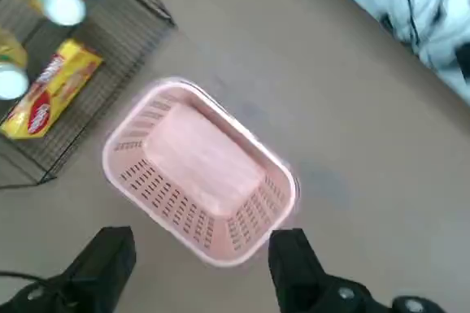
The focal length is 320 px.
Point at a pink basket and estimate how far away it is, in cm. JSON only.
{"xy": [180, 157], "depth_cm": 64.0}
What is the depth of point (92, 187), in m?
0.64
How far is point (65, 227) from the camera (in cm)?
64.6
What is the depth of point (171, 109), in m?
0.62
